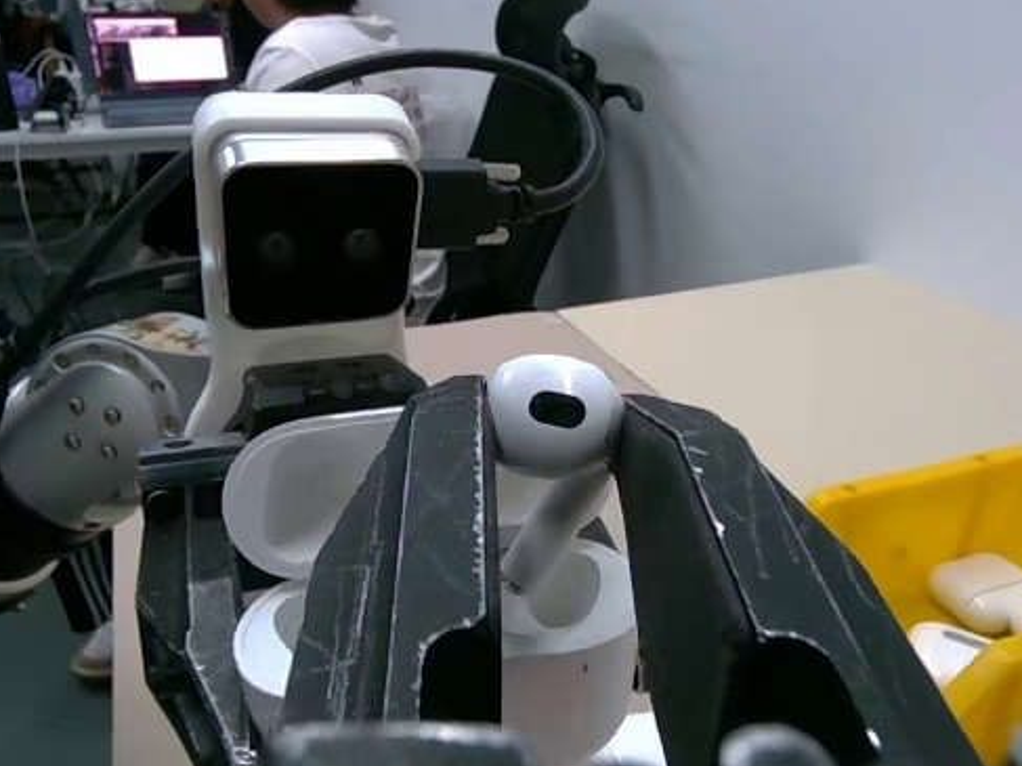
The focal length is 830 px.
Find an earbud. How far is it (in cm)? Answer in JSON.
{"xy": [557, 410], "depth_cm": 9.8}
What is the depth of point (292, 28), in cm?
98.5
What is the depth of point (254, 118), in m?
0.16
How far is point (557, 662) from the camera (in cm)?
11.2
